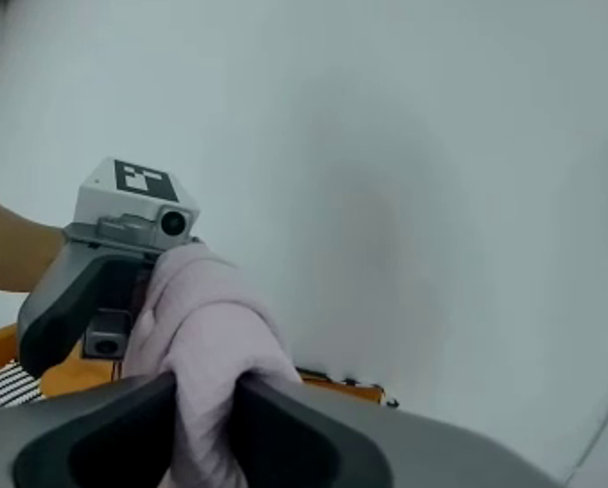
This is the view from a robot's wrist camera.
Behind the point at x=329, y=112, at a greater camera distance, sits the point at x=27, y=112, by 239 mm.
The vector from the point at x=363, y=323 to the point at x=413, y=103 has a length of 443 mm.
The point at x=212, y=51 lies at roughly 563 mm from the camera.
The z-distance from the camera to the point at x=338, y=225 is 572 mm.
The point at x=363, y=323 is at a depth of 595 mm.
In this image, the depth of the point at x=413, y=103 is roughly 491 mm.
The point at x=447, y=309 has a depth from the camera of 542 mm.
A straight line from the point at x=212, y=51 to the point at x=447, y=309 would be 776 mm long.
